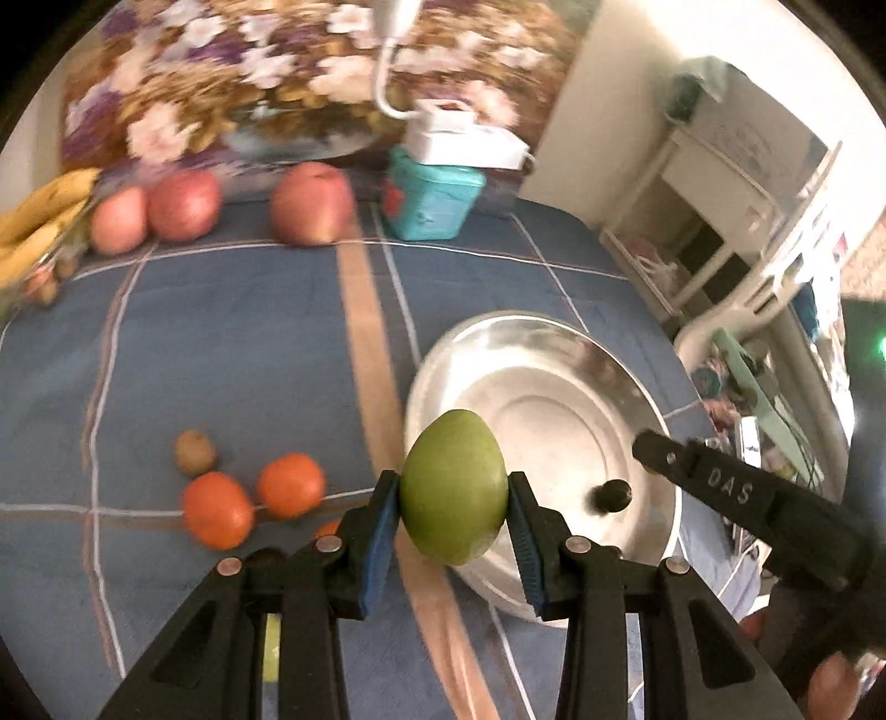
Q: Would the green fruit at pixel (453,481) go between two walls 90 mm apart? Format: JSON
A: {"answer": true}
